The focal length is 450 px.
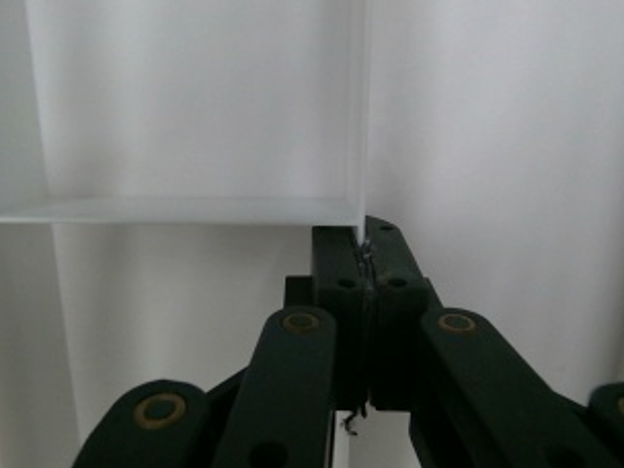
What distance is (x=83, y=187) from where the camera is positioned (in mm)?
170

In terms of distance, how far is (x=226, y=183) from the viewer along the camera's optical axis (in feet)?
0.556

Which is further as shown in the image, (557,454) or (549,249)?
(549,249)

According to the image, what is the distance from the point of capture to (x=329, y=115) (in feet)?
0.542

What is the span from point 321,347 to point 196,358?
123 millimetres

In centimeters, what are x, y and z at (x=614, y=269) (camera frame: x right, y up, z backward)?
(11.8, -1.4, -17.2)

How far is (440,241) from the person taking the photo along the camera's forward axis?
0.169 m

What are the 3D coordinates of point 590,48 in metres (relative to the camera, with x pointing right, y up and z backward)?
(0.099, 0.066, -0.157)

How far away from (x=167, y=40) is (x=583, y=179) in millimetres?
163

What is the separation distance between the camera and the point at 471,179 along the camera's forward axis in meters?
0.166

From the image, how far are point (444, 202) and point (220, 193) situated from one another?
85 millimetres

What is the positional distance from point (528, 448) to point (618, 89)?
160 mm

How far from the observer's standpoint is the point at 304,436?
52 mm

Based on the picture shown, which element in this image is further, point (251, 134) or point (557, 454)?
point (251, 134)

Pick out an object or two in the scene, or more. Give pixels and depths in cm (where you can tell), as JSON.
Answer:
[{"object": "white tray", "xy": [514, 140], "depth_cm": 16.4}, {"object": "short cross wall", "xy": [165, 208]}]

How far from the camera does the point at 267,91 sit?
16.4 cm

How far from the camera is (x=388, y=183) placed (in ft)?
0.545

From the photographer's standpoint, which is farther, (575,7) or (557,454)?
(575,7)
